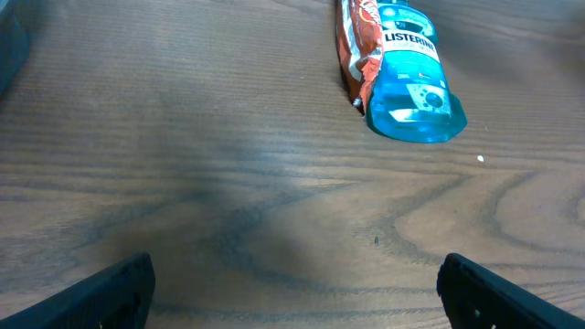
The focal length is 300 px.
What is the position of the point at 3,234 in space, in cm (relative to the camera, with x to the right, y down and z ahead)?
(-14.8, 3.5, 15.0)

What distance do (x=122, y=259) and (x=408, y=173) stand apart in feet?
0.668

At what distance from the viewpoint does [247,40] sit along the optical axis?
0.822ft

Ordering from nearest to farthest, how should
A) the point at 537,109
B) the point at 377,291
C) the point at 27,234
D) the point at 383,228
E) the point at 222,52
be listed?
the point at 27,234, the point at 377,291, the point at 383,228, the point at 222,52, the point at 537,109

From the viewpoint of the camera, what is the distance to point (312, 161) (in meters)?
0.216

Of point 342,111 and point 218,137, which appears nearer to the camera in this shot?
point 218,137

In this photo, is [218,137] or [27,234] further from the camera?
[218,137]

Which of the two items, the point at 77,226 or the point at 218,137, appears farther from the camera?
the point at 218,137

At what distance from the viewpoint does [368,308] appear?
18.2cm

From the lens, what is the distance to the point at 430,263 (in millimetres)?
206

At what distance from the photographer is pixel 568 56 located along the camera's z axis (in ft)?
1.270

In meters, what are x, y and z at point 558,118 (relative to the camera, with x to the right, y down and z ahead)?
(0.289, -0.051, 0.322)

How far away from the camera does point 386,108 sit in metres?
0.222

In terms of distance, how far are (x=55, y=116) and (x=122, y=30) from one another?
8.4 centimetres

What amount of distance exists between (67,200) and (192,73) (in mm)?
117

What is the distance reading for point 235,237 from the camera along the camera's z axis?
18.0 cm

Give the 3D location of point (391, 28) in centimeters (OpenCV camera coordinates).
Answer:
(8.3, -11.6, 25.1)

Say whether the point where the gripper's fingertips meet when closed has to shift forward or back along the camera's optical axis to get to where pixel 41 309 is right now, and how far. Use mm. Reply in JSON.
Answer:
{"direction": "back", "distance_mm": 35}

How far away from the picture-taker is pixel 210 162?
0.642 ft

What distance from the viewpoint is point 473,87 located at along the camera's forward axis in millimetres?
306

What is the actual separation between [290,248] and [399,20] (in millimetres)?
214

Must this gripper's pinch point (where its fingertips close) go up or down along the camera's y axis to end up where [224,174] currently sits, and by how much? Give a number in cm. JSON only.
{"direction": "up", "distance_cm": 2.8}

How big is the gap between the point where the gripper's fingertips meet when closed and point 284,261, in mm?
89

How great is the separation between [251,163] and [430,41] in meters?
0.193

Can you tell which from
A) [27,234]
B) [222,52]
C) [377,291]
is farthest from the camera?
[222,52]

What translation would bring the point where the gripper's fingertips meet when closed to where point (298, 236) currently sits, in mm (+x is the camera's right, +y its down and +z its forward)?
(4, 12, 95)

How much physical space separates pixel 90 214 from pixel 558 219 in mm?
358
